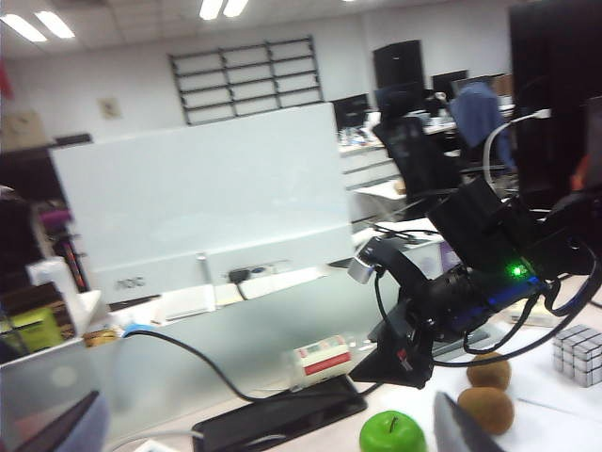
Give the depth of the spot at <97, 423> relative to the camera.
Options: 8.9 cm | 24.1 cm | 14.6 cm

8.9 cm

Give the 3D distance separating the spot at <389, 286> and the spot at <573, 178>.
Options: 76.6 cm | 52.4 cm | 35.9 cm | 24.6 cm

52.4 cm

So how far away from us is the spot at <31, 287> in this picture?
Options: 43.0 cm | 84.3 cm | 165.1 cm | 22.0 cm

84.3 cm

What's nearer the camera in this picture, the spot at <243, 43> or the spot at <351, 395>?
Options: the spot at <351, 395> | the spot at <243, 43>

the spot at <351, 395>

